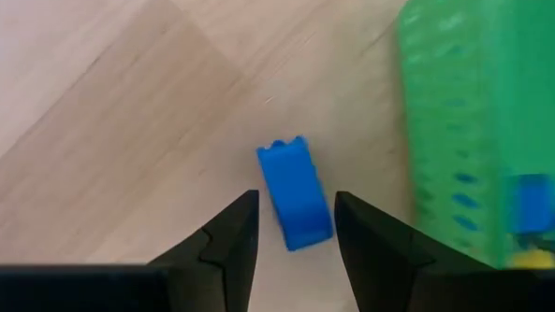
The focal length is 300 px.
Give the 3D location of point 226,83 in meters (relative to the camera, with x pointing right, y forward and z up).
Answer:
(-0.019, 0.110, 0.026)

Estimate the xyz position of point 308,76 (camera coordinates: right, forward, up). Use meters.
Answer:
(0.012, 0.113, 0.030)

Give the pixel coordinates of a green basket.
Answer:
[480,126]

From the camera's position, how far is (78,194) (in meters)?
0.109

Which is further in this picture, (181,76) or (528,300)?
(181,76)

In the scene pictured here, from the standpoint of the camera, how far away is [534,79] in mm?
121

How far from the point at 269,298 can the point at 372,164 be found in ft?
0.229

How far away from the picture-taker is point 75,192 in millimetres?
108

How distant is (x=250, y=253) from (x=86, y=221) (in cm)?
6.8

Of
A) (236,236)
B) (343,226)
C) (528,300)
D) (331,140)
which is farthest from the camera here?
(331,140)

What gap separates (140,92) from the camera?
0.106m

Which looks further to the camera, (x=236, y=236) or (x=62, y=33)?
(x=62, y=33)

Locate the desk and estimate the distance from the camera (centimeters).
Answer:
(114,126), 10.7 centimeters

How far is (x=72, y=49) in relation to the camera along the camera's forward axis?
3.96 inches

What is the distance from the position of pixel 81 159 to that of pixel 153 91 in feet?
0.116

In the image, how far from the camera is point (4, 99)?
0.100 metres

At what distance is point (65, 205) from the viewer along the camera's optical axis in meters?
0.109

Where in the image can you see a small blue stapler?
[295,195]

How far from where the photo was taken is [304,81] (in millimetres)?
114

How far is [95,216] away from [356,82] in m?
0.110
